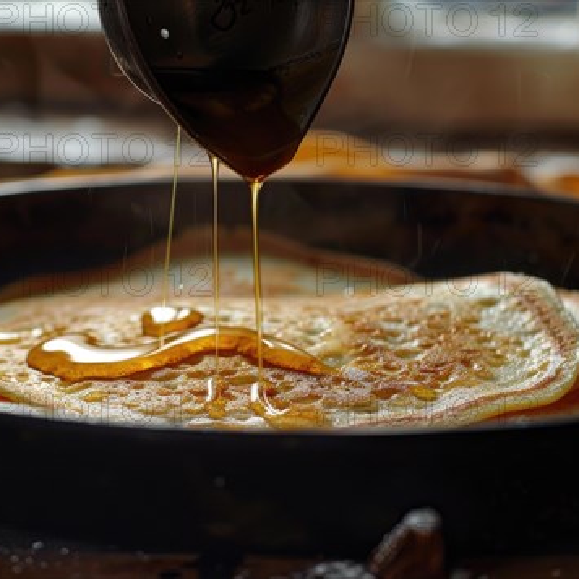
viewer distance to the syrup drizzle stream located at (214,378) - 516mm
the syrup droplet located at (169,320) ↔ the syrup drizzle stream located at (214,378) distance - 50mm
viewer distance to the pancake located at (197,386) - 512mm
the syrup droplet located at (169,320) depth (from camera) - 563mm
pixel (171,446) depth from viewpoint - 419mm
d_depth(pixel (192,187), pixel (480,401)) - 175mm
pixel (479,498) depth from viewpoint - 427mm
